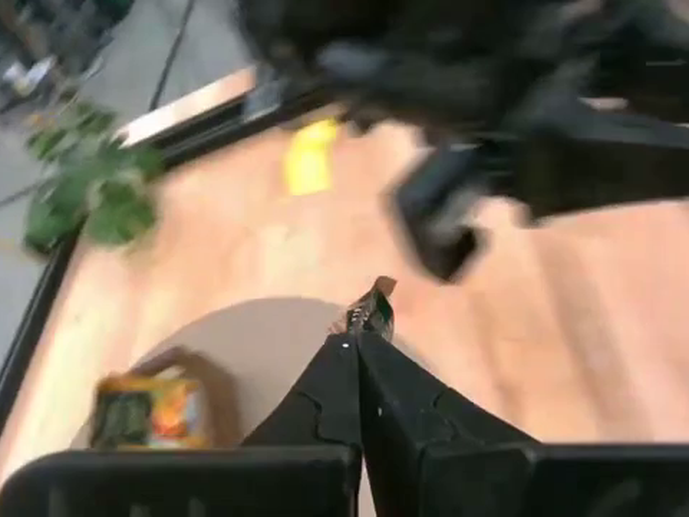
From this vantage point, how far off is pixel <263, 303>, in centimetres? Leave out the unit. 41.4
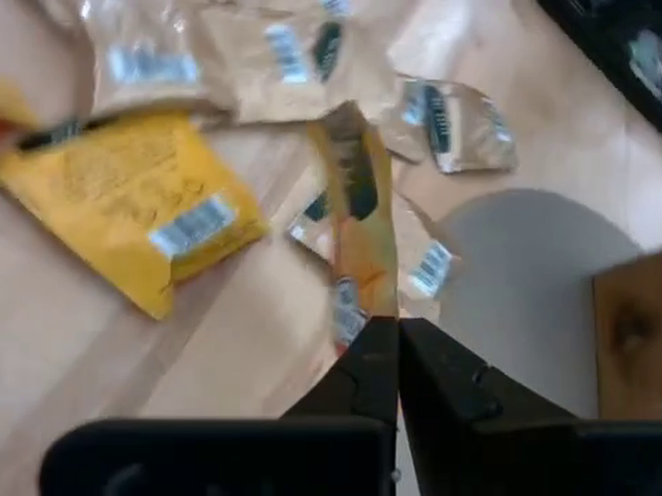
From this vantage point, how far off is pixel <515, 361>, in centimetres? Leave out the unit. 22.2
